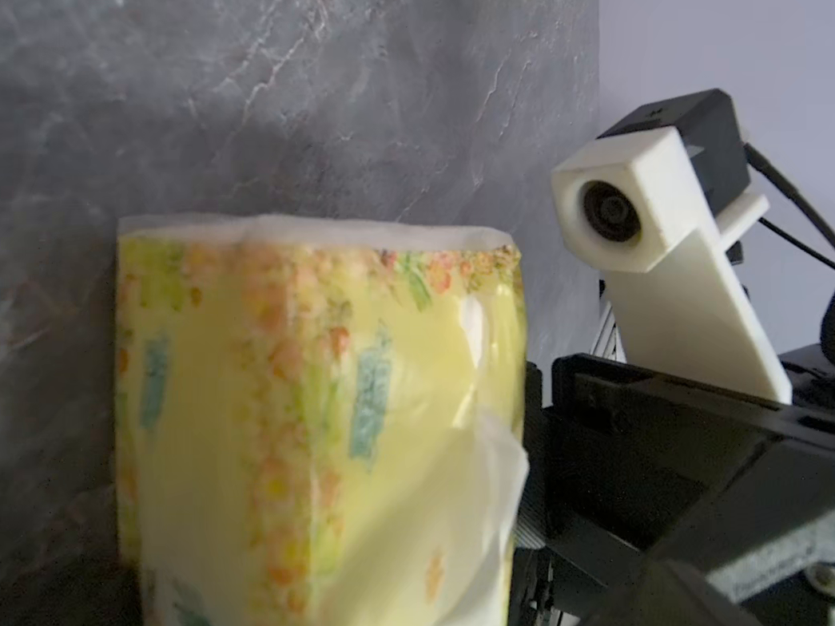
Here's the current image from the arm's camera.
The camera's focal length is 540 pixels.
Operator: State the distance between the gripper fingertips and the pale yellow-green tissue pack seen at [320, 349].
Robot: 4.8 centimetres
